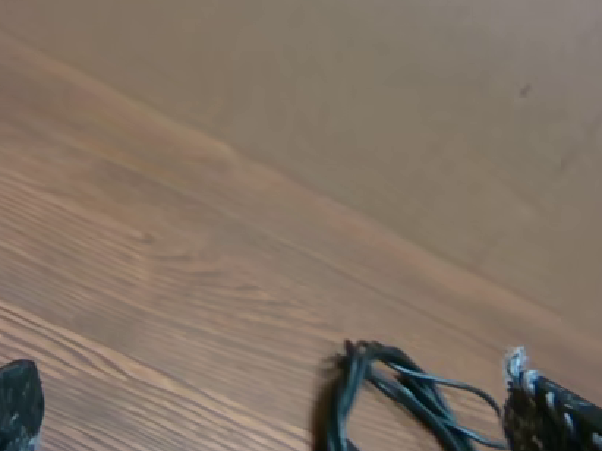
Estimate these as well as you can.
How much farther away does the brown cardboard wall located at (428,104) sit than the coil located at (397,412) (inches)? Digits only.
8.1
How much farther away does pixel (290,21) sit than pixel (15,428) (inches)? Digits only.
17.8
How much farther away does pixel (347,218) sit than pixel (523,429) (inches)? Digits only.
20.3
